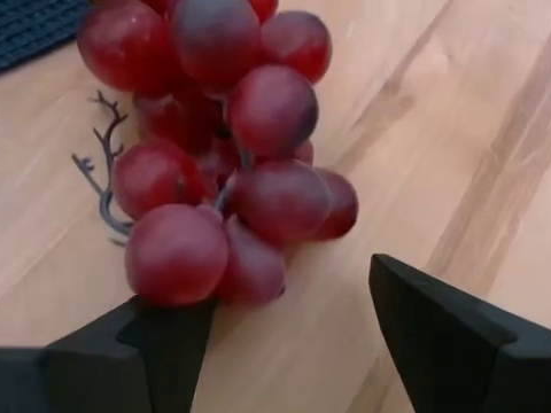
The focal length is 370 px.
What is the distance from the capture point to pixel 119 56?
69 millimetres

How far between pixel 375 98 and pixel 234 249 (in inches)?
3.83

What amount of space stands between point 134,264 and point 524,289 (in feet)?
0.418

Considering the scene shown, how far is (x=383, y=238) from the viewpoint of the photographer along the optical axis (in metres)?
0.122

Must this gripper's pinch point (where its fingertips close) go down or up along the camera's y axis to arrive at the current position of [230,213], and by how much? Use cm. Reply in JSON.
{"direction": "up", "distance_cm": 1.9}

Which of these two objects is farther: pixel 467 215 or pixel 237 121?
pixel 467 215

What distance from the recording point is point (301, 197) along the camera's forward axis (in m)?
0.071

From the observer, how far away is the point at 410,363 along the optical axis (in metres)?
0.085

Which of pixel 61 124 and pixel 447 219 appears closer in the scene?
pixel 61 124

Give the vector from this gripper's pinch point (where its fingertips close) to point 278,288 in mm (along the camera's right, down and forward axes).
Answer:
(-3, -3, -33)

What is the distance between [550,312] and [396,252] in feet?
0.186

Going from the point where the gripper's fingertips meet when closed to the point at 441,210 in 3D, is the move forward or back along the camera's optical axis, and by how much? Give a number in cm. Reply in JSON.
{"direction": "forward", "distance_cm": 2.1}

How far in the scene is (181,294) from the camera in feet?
0.202

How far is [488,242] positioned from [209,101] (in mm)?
105

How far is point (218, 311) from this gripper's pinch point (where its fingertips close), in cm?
2.3

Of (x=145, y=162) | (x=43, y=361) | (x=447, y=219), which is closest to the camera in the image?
(x=43, y=361)

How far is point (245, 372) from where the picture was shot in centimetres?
9.9

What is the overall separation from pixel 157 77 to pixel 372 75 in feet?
0.314

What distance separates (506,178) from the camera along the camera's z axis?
0.143 m

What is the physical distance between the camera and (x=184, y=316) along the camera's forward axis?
8.0cm

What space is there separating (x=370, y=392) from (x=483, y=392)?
0.049 meters

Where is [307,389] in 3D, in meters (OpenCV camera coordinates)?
(0.008, 0.050, 0.101)

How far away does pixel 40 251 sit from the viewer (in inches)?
3.81

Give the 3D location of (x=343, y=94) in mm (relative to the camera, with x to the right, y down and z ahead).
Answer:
(25, -41, 138)

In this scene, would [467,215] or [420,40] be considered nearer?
[467,215]

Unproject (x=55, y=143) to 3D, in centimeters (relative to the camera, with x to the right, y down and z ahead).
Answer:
(-6.6, -1.9, 10.8)

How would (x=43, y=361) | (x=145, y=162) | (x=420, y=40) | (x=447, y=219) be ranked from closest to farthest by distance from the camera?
(x=43, y=361) → (x=145, y=162) → (x=447, y=219) → (x=420, y=40)
